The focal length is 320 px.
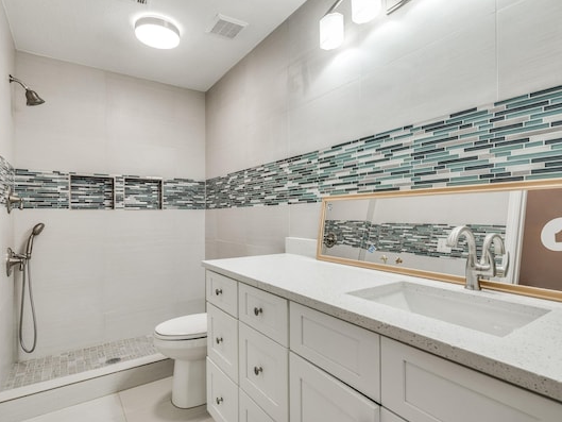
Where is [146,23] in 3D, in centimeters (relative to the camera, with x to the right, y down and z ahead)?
(-86, -119, 204)

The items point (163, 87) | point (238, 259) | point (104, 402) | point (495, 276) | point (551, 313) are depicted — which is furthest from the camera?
point (163, 87)

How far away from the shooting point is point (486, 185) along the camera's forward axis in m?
1.08

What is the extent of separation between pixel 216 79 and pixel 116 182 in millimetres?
1307

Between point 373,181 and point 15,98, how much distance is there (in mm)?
2672

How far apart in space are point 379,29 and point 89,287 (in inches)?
111

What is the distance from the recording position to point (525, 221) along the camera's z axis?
98cm

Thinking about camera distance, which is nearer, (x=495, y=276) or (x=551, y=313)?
(x=551, y=313)

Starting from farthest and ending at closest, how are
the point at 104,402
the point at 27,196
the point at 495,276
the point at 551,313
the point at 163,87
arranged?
the point at 163,87 → the point at 27,196 → the point at 104,402 → the point at 495,276 → the point at 551,313

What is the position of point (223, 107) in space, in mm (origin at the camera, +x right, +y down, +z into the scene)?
(-527, -954, 2937)

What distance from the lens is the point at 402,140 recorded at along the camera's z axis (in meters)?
1.37

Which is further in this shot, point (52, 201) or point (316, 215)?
point (52, 201)

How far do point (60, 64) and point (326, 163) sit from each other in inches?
93.9

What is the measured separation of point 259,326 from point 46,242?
2201mm

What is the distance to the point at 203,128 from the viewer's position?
3296mm

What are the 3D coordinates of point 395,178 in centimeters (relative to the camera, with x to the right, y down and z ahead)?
(51, -15, 140)

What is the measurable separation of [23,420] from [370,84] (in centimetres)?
269

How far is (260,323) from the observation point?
48.3 inches

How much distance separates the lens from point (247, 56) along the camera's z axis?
101 inches

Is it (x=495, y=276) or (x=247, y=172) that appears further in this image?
(x=247, y=172)

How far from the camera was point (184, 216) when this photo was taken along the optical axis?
3185 millimetres

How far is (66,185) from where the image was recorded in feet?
8.63

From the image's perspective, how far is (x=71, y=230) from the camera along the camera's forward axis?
265cm
